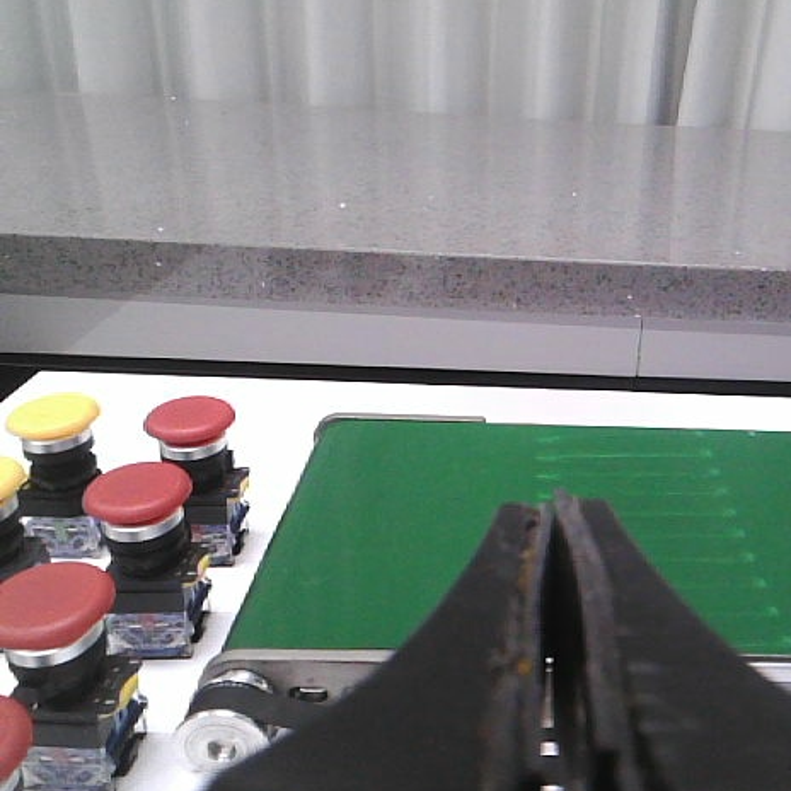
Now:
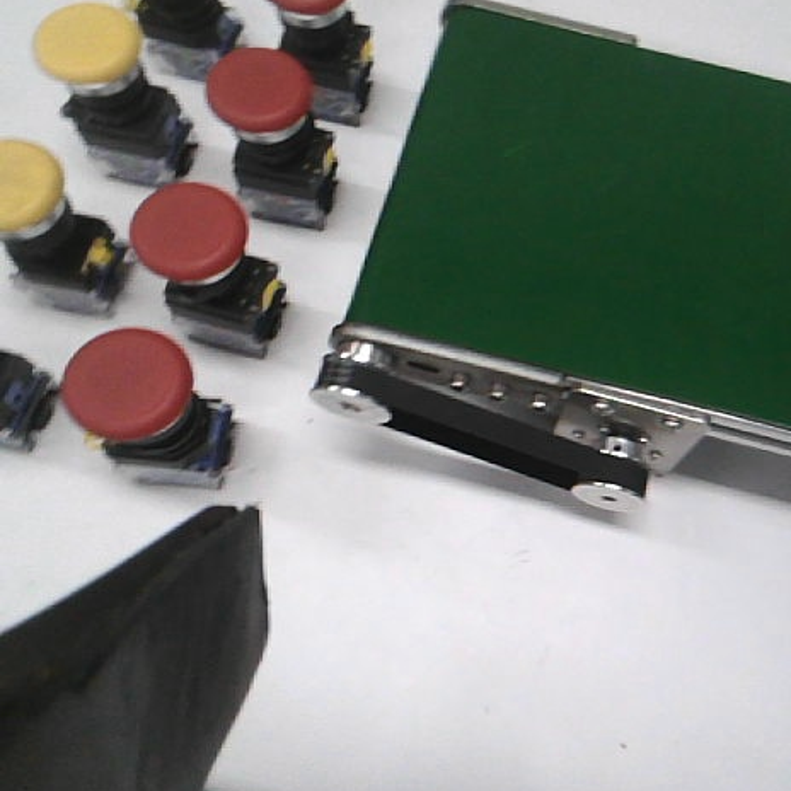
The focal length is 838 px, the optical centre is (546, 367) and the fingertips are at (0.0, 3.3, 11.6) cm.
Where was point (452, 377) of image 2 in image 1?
[340, 694]
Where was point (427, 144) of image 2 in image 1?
[302, 512]
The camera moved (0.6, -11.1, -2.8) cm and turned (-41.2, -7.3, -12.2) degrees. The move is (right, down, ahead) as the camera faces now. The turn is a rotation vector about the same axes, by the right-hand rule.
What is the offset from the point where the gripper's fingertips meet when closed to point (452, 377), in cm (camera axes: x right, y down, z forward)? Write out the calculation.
Match in image 1: (340, 694)
Lens distortion: small
With the camera's turn undone = (340, 694) rotated by (41.2, 7.3, 12.2) degrees = (457, 28)
Shift in y = 28 − 377 = -349 px
Pixels from centre = 28 − 367 = -339 px
Depth = (focal length × move down − pixels from centre × move ahead) ÷ shift = (838 × (-11.1) − (-339) × (-2.8)) ÷ (-349) = (-9301.8 − 949.2) ÷ (-349) = -10251 ÷ (-349) = 29.4 cm
Right of the camera = (x − centre x) × depth ÷ focal length = (452 − 546) × 29.4 ÷ 838 = -3.3 cm
Down from the camera = (y − centre y) × depth ÷ focal length = (377 − 367) × 29.4 ÷ 838 = 0.4 cm
Offset = (right, down, depth) − fingertips = (-3.3, 0.4, 29.4) − (0.0, 3.3, 11.6) = (-3.3, -2.9, 17.8) cm
Would closing now pinch that exact spot? no
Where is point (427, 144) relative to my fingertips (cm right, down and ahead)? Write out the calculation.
Match in image 1: (302, 512)
Lens distortion: small
With the camera's turn undone = (302, 512) rotated by (41.2, 7.3, 12.2) degrees = (431, -190)
Shift in y = -190 − 144 = -334 px
Pixels from centre = -190 − 367 = -557 px
Depth = (focal length × move down − pixels from centre × move ahead) ÷ shift = (838 × (-11.1) − (-557) × (-2.8)) ÷ (-334) = (-9301.8 − 1559.6) ÷ (-334) = -10861.4 ÷ (-334) = 32.5 cm
Right of the camera = (x − centre x) × depth ÷ focal length = (427 − 546) × 32.5 ÷ 838 = -4.6 cm
Down from the camera = (y − centre y) × depth ÷ focal length = (144 − 367) × 32.5 ÷ 838 = -8.6 cm
Offset = (right, down, depth) − fingertips = (-4.6, -8.6, 32.5) − (0.0, 3.3, 11.6) = (-4.6, -11.9, 20.9) cm
Would closing now pinch that exact spot? no
